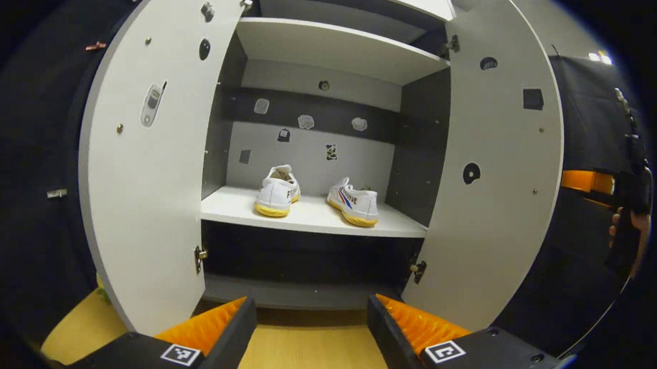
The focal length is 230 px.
(1) How much further from the lens than the spot at column 148, row 161 is the open shoe cabinet at pixel column 345, row 51 (centimetres)?
Solution: approximately 30.5 cm
(2) I want to know how far the spot at column 279, row 72 is from the camera. Measure in centimetres.
Solution: approximately 59.4 cm
(3) How far away from the viewer does the spot at column 339, row 298 sit (centimetres)?
Solution: approximately 43.8 cm
(4) Which has the lower depth value, the spot at column 402, row 125 or the spot at column 207, row 150?
Solution: the spot at column 207, row 150
